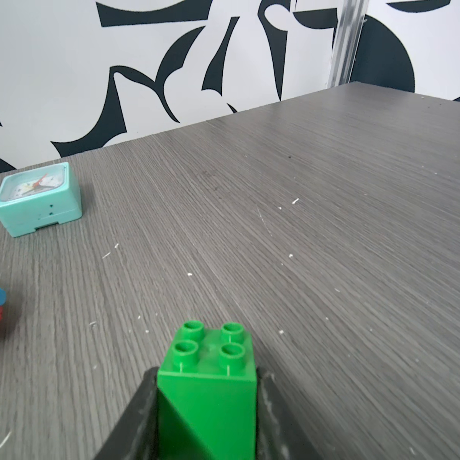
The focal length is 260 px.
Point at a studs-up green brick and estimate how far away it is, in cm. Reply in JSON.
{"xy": [206, 380], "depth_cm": 8.0}
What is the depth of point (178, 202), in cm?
24.7
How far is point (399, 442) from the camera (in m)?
0.103
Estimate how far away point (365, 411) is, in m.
0.112
